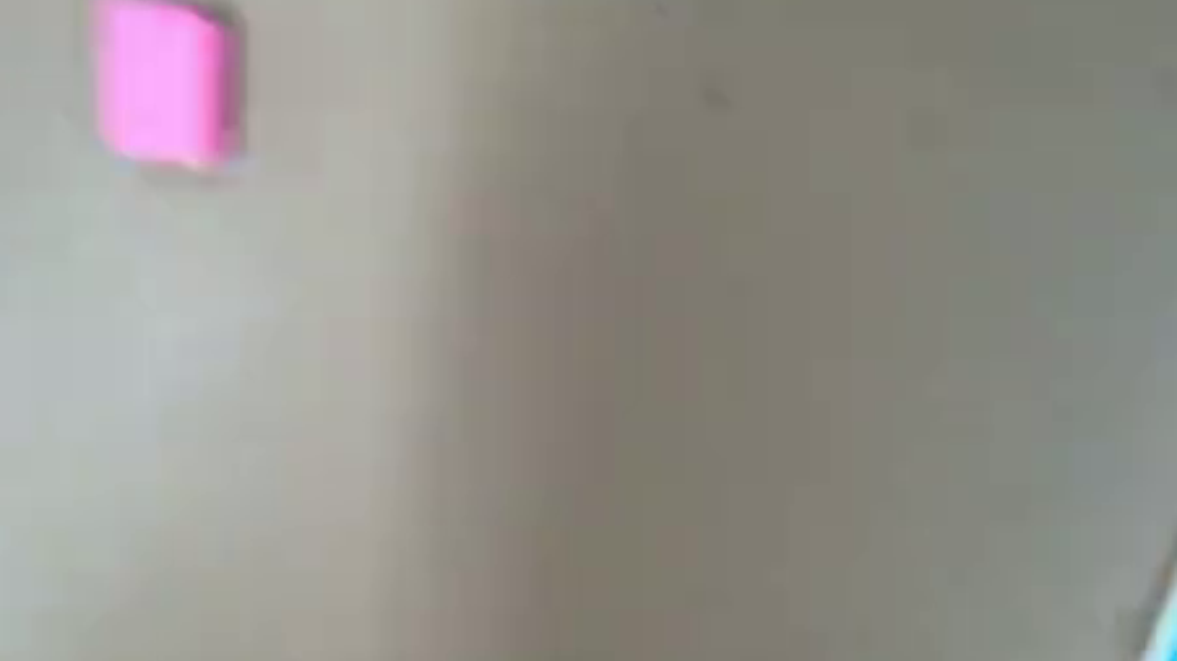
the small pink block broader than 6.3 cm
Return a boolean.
False
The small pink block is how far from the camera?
Roughly 23.0 cm
